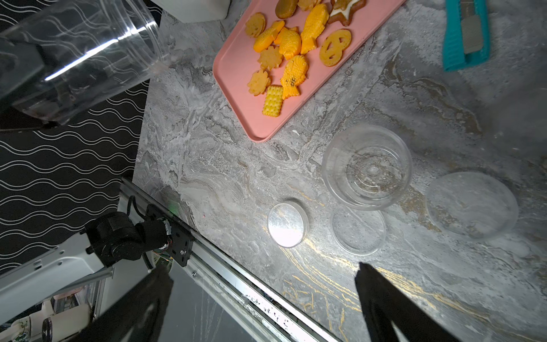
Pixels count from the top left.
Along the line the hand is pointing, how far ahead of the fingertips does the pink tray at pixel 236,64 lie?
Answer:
about 36.5 centimeters
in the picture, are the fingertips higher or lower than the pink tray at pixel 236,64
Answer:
lower
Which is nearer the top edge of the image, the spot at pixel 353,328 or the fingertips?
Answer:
the fingertips
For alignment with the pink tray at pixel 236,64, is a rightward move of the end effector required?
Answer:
no
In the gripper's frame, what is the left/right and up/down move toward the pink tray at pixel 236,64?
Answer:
6.1 centimeters to the left, 8.8 centimeters up
